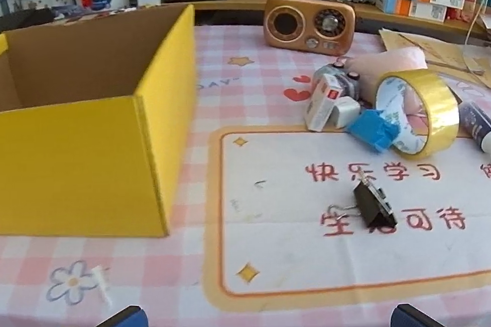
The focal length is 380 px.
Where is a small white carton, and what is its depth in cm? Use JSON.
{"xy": [323, 105], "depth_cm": 36.1}
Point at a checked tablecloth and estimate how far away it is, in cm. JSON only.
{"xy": [295, 323], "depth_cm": 23.4}
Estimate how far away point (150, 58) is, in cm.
37.2
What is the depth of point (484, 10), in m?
0.64
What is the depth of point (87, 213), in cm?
25.2
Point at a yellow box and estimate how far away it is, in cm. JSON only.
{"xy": [44, 173], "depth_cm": 22.1}
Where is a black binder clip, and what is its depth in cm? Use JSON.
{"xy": [375, 205], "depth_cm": 29.1}
